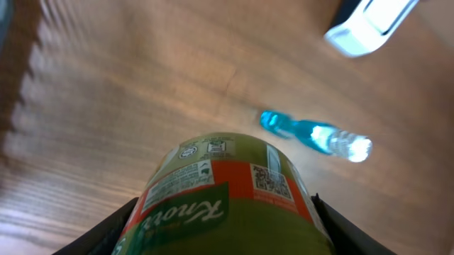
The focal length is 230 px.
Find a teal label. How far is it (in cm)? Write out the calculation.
Position in the image: (189, 214)
Edge pixels: (134, 233), (229, 200)
Apparent size = sqrt((229 - 134)^2 + (233 - 200)^2) = 101 px
Actual size: about 2.7 cm
Distance from the camera = focal length * actual size / apparent size = 230 * 2.7 / 101 = 6.1 cm
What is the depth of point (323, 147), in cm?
28.8
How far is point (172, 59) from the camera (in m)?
0.334
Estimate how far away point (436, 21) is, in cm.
51.3
